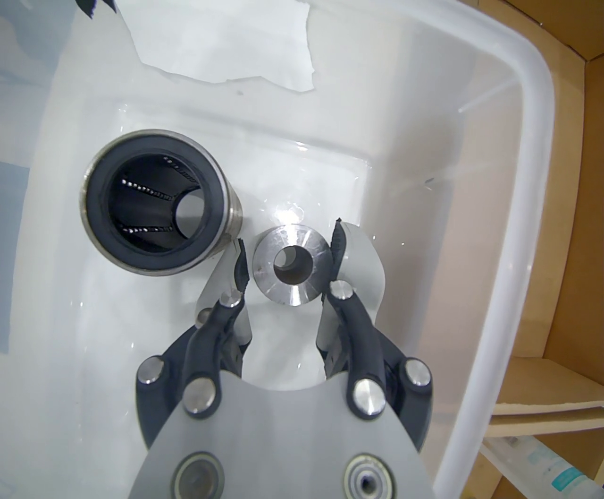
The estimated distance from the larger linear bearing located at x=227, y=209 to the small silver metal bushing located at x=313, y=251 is 4.2 cm.
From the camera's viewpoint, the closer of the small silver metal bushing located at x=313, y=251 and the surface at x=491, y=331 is the surface at x=491, y=331.
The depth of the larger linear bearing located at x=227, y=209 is 8.4 cm.
